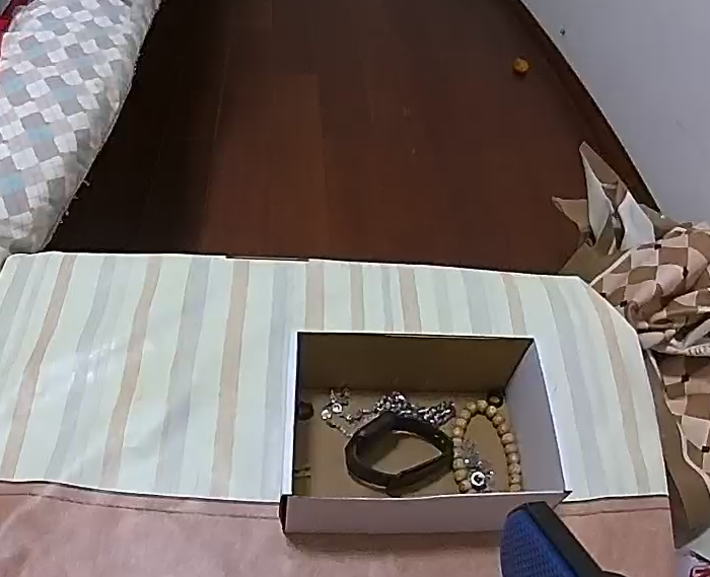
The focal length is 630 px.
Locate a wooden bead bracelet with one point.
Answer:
(488, 436)

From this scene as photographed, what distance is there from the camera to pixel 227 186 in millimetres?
1293

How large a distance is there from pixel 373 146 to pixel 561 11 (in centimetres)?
83.2

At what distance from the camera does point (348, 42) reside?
1.787 metres

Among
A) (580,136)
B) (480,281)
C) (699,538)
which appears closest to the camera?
(480,281)

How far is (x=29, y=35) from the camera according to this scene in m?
0.747

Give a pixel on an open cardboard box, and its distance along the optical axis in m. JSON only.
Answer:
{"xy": [416, 513], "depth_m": 0.366}

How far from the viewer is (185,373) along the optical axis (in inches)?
18.38

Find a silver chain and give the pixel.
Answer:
(386,406)

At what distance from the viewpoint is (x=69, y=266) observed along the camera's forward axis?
0.526 metres

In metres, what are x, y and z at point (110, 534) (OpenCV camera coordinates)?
(-0.162, 0.168, 0.375)

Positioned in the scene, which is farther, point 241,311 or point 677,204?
point 677,204

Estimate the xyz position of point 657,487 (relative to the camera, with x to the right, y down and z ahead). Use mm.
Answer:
(251, 153, 444)

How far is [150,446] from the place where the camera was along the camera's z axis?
423 millimetres

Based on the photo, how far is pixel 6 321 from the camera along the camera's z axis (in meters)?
0.478

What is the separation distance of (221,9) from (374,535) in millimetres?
1897

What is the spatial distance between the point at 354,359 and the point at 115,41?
0.673 m

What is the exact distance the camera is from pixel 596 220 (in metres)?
0.998

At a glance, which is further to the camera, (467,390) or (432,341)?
(467,390)

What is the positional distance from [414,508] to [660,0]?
1.300 meters
